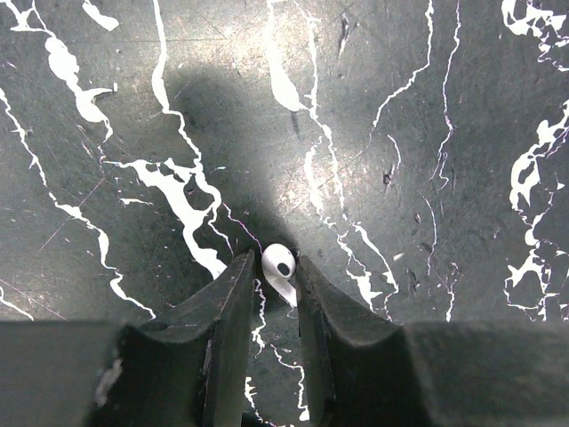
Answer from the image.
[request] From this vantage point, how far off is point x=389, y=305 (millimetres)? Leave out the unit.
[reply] 173
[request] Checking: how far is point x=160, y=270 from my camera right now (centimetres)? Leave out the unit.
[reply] 14
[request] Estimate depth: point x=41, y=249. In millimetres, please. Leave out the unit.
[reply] 132
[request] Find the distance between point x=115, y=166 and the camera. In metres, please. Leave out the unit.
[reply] 0.13
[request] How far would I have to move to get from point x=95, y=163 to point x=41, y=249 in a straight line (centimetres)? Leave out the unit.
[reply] 4
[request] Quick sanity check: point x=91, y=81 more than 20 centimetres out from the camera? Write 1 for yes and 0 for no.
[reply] 0
